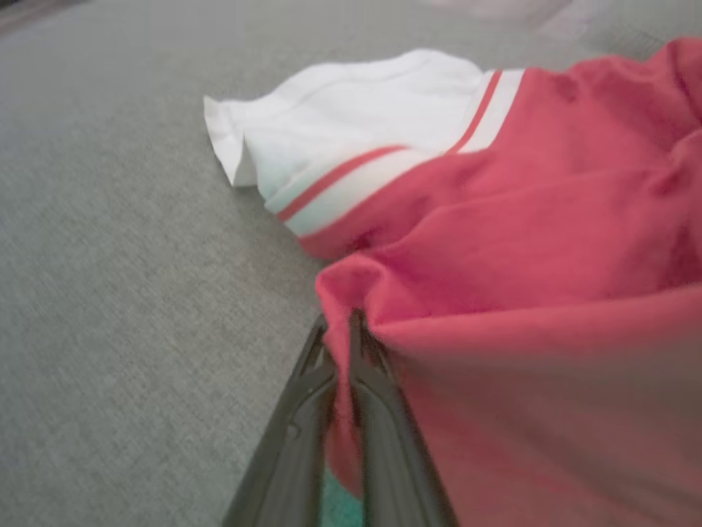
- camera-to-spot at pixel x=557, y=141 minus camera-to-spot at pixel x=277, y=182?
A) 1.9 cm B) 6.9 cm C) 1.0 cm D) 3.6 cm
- D)
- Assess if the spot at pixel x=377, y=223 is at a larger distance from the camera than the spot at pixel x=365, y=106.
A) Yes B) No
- B)
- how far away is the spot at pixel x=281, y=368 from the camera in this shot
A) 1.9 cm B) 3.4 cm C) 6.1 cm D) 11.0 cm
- D)
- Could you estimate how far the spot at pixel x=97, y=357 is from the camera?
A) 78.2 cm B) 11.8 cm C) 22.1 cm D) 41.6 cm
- B)
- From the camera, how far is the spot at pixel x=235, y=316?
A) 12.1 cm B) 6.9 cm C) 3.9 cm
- A)
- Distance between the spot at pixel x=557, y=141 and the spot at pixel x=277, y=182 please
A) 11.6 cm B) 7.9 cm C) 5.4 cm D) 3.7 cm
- A)
